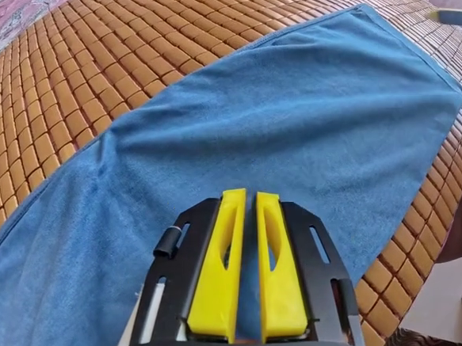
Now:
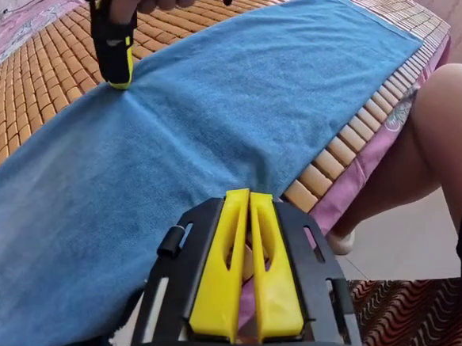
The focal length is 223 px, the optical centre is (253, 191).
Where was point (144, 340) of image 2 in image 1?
on the gripper
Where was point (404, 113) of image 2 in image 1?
[458, 195]
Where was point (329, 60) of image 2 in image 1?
[408, 142]
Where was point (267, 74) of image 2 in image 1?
[349, 177]
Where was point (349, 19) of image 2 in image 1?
[412, 60]
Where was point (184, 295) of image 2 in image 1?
on the gripper
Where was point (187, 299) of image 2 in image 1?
on the gripper
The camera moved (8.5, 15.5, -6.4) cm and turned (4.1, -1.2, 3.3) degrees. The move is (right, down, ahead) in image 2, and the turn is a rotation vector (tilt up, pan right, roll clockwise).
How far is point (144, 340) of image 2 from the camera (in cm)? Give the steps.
In image 1: it moves with the camera, so can't triangulate
Depth ~ 5.4 cm
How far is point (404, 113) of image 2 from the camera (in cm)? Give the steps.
In image 1: (458, 195)
Lens distortion: too large to triangulate
Depth ~ 35.6 cm
